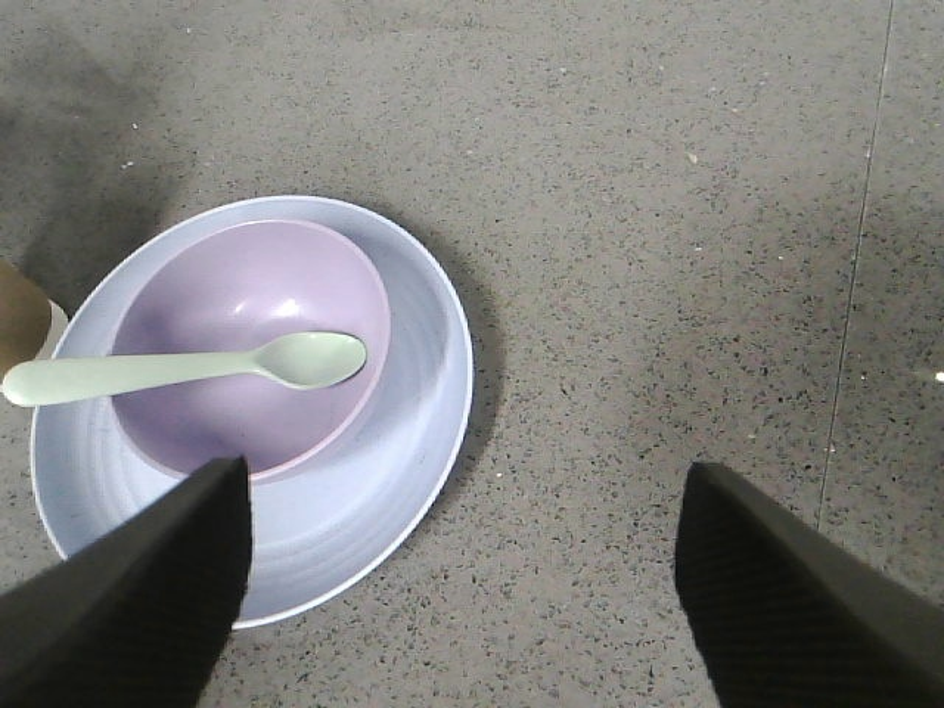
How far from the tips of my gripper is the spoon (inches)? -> 10.6 inches
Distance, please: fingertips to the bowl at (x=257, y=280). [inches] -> 12.2 inches
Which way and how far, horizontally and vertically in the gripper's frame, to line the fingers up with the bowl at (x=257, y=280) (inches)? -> 4.6 inches to the left, 1.9 inches down
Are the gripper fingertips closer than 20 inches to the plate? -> Yes
